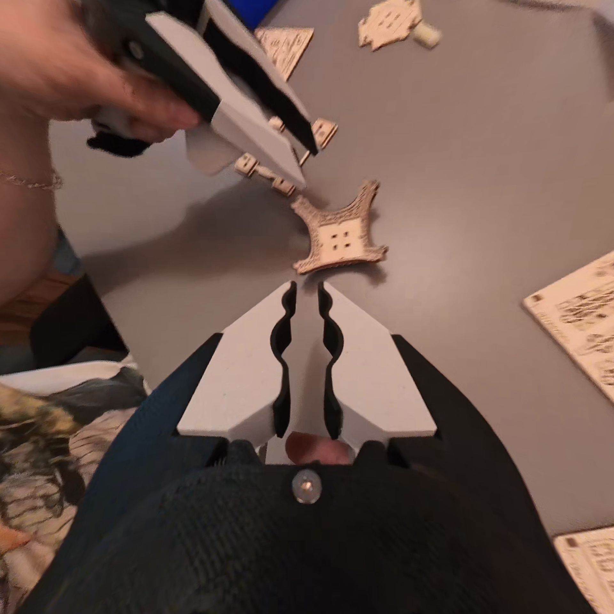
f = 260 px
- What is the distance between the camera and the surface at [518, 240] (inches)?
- 7.2 inches
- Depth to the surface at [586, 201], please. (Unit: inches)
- 6.9 inches
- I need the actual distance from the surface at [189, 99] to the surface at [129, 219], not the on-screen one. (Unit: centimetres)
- 26.0 centimetres
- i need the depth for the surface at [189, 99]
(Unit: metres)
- 0.130 metres
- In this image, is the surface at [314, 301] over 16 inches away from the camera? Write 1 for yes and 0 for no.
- 0
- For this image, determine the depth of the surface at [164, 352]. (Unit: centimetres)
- 26.4 centimetres
